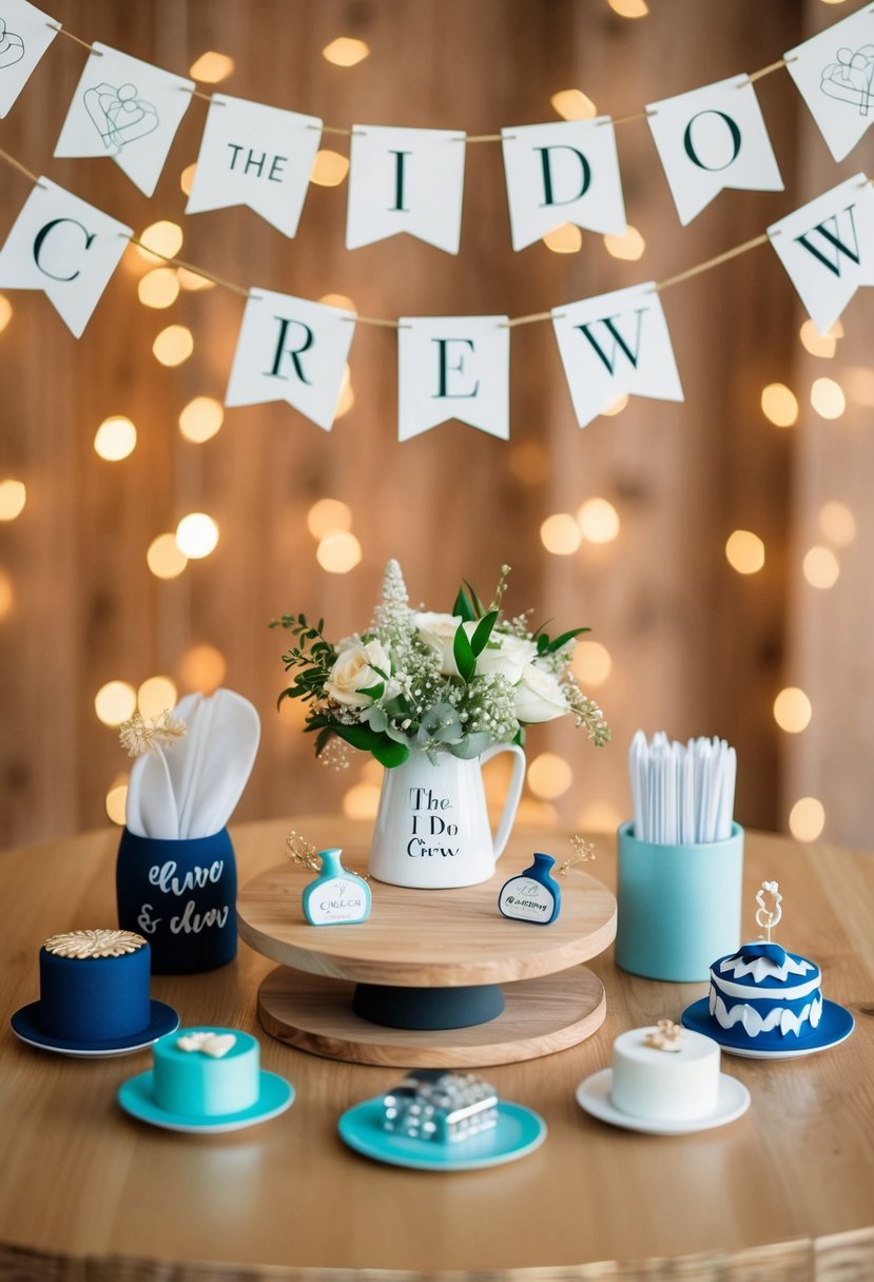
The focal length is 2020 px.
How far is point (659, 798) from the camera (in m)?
1.74
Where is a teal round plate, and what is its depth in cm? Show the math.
Position in the image: (444, 1156)
Opposite edges: (341, 1138), (541, 1140)
Size in the image = sqrt((541 - 341)**2 + (1140 - 1138)**2) = 200 px
Physical size ~ 14.0 cm
Depth = focal length * physical size / size in the image = 2020 * 14.0 / 200 = 141.4 cm
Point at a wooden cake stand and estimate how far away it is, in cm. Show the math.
Position in the image: (427, 972)
Opposite edges: (239, 936), (599, 979)
Size in the image = sqrt((599 - 239)**2 + (979 - 936)**2) = 363 px
Physical size ~ 28.5 cm
Depth = focal length * physical size / size in the image = 2020 * 28.5 / 363 = 158.6 cm
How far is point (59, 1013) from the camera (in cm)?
158.0
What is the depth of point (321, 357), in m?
2.17
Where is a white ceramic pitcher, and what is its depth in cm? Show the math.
Position in the image: (441, 820)
Opposite edges: (379, 878), (519, 748)
Size in the image = sqrt((519 - 379)**2 + (878 - 748)**2) = 191 px
Physical size ~ 16.0 cm
Depth = focal length * physical size / size in the image = 2020 * 16.0 / 191 = 169.2 cm
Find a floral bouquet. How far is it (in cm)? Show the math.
Position in the image: (434, 678)
Opposite edges: (286, 671), (576, 681)
Size in the image = sqrt((576 - 286)**2 + (681 - 671)**2) = 290 px
Physical size ~ 23.9 cm
Depth = focal length * physical size / size in the image = 2020 * 23.9 / 290 = 166.5 cm
